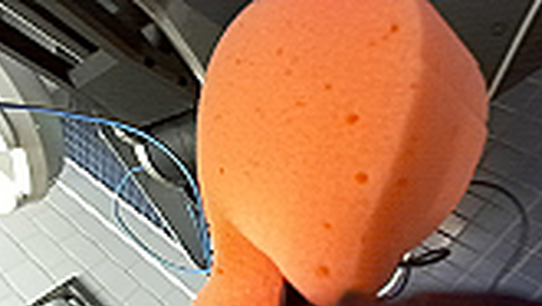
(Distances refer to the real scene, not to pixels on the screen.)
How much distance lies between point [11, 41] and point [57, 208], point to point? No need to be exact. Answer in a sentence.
The segment joining point [11, 41] and point [57, 208] has a length of 1.07m.
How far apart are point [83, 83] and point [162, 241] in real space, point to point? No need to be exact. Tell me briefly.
The distance separating point [83, 83] and point [162, 241] is roughly 0.96m.
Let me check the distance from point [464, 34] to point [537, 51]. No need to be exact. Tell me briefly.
Point [537, 51] lies at a distance from point [464, 34] of about 0.08m.
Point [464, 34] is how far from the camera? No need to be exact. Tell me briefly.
Point [464, 34] sits 0.26m from the camera.
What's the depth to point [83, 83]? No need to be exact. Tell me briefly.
Looking through the camera, point [83, 83] is about 0.25m away.
